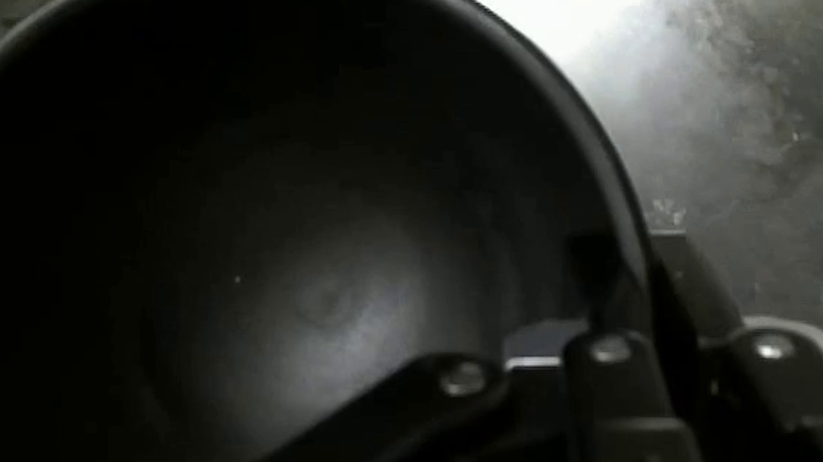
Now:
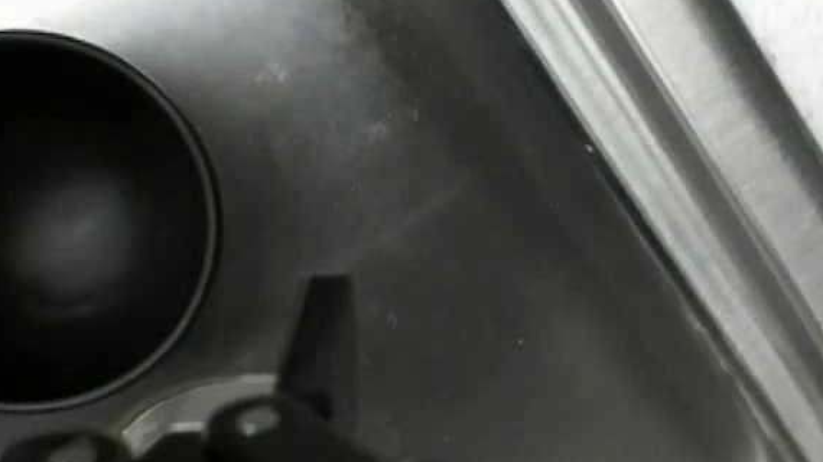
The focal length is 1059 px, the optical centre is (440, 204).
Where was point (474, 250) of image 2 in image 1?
out of view
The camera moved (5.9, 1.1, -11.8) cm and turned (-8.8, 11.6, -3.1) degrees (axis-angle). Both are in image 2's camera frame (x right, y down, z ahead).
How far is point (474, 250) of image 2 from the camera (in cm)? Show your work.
Match in image 1: out of view, so can't triangulate
Depth by eye ≈ 36.7 cm
